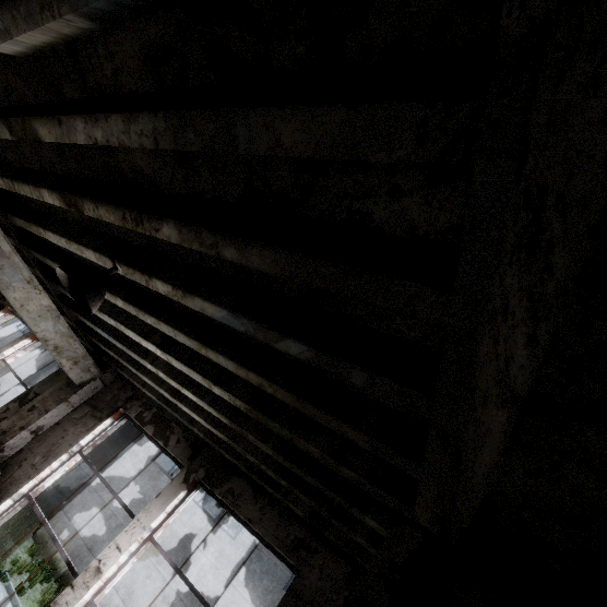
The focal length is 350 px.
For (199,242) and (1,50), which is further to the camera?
(1,50)

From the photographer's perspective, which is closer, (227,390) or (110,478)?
(227,390)

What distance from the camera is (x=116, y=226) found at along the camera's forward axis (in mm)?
2801

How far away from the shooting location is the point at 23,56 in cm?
219

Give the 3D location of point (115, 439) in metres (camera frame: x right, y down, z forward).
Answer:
(-10.40, 7.46, 18.45)

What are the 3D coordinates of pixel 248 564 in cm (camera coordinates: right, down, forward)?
(-201, 925, 1208)

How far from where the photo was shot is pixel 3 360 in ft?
23.1

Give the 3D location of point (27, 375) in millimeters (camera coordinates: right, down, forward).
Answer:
(-17633, 4563, 21207)

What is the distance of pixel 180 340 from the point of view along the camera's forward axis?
9.45 ft

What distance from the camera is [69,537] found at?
13.3 metres

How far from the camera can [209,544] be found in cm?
1271

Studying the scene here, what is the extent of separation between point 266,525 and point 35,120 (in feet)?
14.3

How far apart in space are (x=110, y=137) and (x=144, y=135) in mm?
333

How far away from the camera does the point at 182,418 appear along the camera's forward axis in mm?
4620

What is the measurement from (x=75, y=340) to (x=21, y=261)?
1430 mm

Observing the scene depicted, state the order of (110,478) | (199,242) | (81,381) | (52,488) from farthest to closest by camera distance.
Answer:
(52,488)
(110,478)
(81,381)
(199,242)

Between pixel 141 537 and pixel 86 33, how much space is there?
4.81 m

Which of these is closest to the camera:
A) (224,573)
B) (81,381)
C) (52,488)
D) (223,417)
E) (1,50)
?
(1,50)

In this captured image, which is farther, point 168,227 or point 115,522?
point 115,522

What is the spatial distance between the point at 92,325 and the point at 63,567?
13.7 m

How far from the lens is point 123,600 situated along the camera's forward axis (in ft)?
37.9

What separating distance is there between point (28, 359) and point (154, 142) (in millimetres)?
27798

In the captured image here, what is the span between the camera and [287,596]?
3423mm
